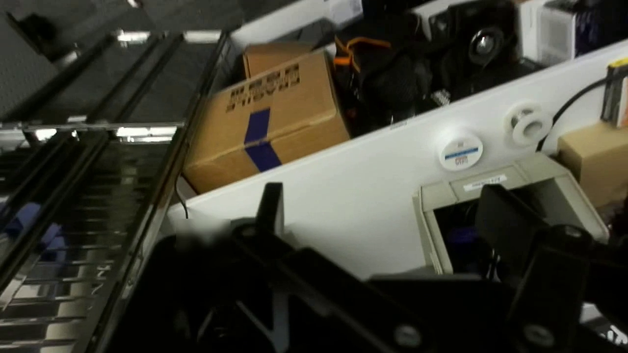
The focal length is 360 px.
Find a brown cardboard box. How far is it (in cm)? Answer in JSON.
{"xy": [271, 121], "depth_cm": 72.3}
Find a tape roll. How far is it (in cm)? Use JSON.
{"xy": [528, 121], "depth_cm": 54.5}
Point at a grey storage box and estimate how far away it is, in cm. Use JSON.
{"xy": [535, 173], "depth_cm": 55.1}
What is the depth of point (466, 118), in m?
0.566
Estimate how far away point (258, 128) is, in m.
0.724
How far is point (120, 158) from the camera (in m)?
0.721
